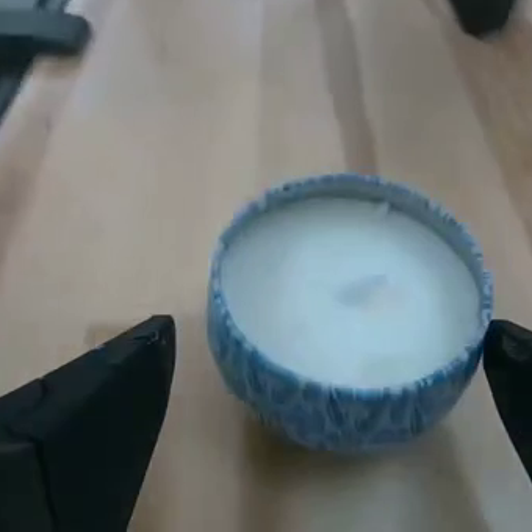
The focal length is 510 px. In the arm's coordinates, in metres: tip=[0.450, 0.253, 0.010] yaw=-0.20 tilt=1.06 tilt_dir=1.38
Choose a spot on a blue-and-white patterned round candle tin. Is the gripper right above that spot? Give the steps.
Blue-and-white patterned round candle tin: at (354, 406)
Going straight down, the gripper lands at: (328, 382)
Error right in the picture ≈ 0.002 m
Error up in the picture ≈ -0.020 m
Picture right, in the arm's axes = (cos(yaw), sin(yaw)) = (cos(-0.20), sin(-0.20)) = (0.980, -0.199)
Picture up, in the arm's axes = (-sin(yaw), cos(yaw)) = (0.199, 0.980)
Move = error right · picture right + error up · picture up = 0.002 · (0.980, -0.199) + (-0.020) · (0.199, 0.980) = (-0.002, -0.020) m
New position = tip + move = (0.450, 0.253) + (-0.002, -0.020) = (0.448, 0.233) m
Distance to move = √((-0.002)² + (-0.020)²) = 0.02010 m
Lined up (within 0.02 m)? 0.02010 ≥ 0.02, so no
